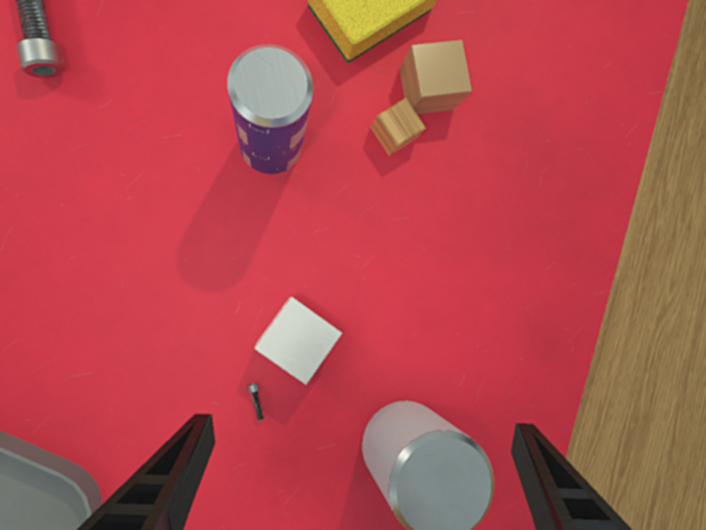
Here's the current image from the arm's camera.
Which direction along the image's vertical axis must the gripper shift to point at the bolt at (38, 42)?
up
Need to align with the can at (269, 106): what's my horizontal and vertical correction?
left: 6.1 centimetres / up: 6.1 centimetres
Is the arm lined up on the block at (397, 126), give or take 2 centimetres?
nope
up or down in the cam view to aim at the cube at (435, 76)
up
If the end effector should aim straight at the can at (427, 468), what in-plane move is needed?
right: 4.2 centimetres / down: 16.3 centimetres
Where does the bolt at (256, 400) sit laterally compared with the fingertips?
left: 9.0 centimetres
